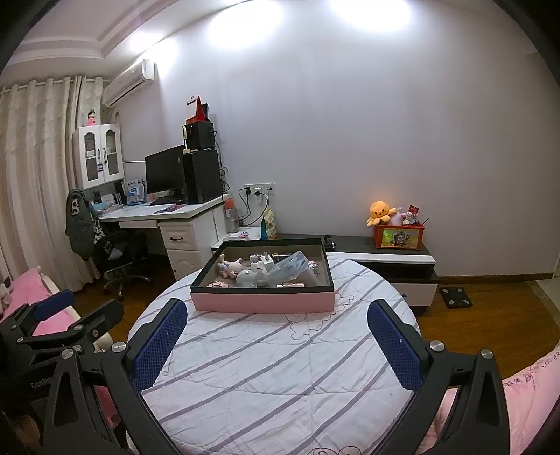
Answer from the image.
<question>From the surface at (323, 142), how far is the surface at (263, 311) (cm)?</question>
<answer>129 cm</answer>
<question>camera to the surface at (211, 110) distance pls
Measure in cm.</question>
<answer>146 cm</answer>
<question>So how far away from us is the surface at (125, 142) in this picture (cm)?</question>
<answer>186 cm</answer>
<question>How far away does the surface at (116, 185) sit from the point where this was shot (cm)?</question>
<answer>203 cm</answer>
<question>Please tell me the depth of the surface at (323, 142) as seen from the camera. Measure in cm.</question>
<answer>134 cm</answer>
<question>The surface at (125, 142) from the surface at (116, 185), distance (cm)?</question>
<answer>53 cm</answer>
